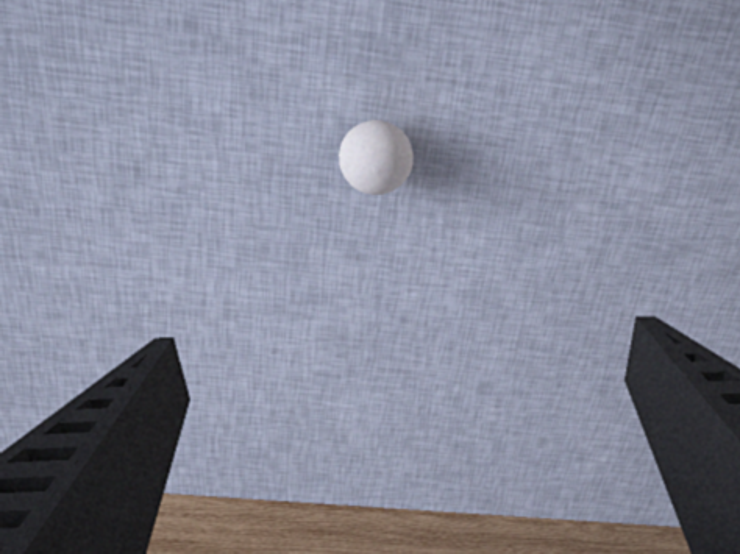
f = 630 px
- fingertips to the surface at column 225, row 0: 283 mm
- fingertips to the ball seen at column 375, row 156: 224 mm
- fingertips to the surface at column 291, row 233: 286 mm
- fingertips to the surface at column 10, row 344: 407 mm
